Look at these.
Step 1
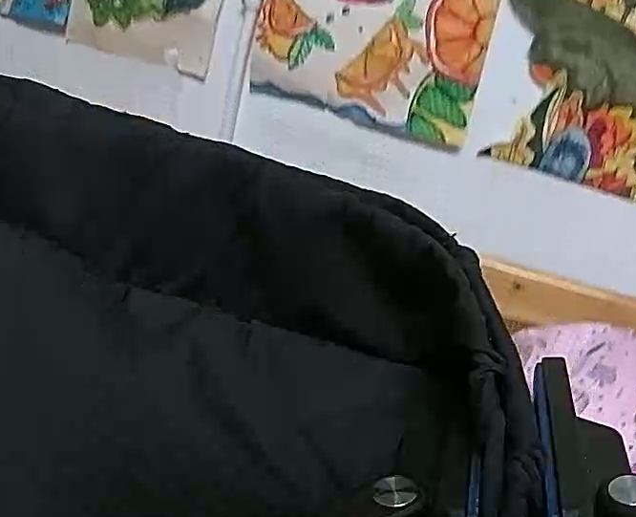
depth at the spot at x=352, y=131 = 64.0 centimetres
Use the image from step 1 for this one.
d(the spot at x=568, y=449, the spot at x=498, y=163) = 55.0 centimetres
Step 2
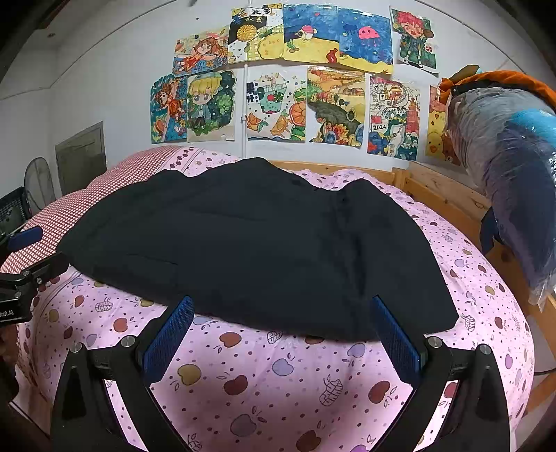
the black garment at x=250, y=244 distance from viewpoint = 18.2 centimetres
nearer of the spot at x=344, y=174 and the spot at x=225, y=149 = The spot at x=344, y=174
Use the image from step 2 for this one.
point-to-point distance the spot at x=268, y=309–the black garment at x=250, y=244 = 5.7 centimetres
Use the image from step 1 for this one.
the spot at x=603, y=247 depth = 58.1 centimetres
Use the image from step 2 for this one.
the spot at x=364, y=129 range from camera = 80.3 centimetres
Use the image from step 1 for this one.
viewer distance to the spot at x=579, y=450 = 8.0 centimetres
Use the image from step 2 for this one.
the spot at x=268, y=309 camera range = 16.1 centimetres
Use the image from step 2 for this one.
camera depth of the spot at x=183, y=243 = 17.7 centimetres
